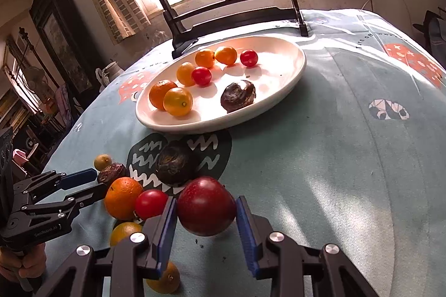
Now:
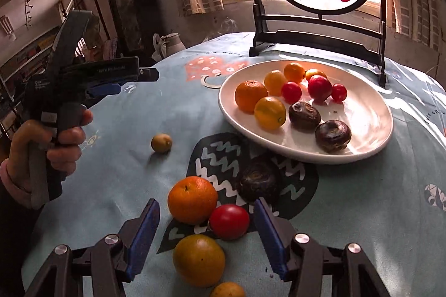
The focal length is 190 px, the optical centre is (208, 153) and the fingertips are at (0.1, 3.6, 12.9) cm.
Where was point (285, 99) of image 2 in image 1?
[198, 85]
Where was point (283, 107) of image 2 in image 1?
[185, 91]
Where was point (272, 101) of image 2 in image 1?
[175, 90]
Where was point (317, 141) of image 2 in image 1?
[225, 108]
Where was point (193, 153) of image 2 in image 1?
[127, 161]
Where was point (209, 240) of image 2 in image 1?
[134, 225]
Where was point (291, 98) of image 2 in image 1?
[203, 82]
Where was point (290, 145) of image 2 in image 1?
[198, 121]
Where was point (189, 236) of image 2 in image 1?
[118, 226]
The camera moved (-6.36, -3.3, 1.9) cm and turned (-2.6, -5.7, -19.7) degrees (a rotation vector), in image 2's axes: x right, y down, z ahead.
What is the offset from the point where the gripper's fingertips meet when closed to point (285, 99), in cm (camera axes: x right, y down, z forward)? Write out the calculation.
Same point in image 1: (198, 85)
Lens distortion: too large to triangulate
Depth ~ 25.5 cm
Right of the camera ~ 11.4 cm
Down from the camera ~ -7.9 cm
Offset = (right, down, depth) - fingertips = (11.4, -7.9, 25.5) - (0.1, 3.6, 12.9) = (11.3, -11.5, 12.6) cm
Would closing now pinch that exact spot? no
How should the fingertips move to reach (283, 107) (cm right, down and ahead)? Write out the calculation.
Same point in image 1: (185, 91)
Lens distortion: too large to triangulate
Depth ~ 20.0 cm
Right of the camera ~ 8.6 cm
Down from the camera ~ -5.3 cm
Offset = (right, down, depth) - fingertips = (8.6, -5.3, 20.0) - (0.1, 3.6, 12.9) = (8.5, -8.9, 7.1) cm
Would closing now pinch that exact spot? no
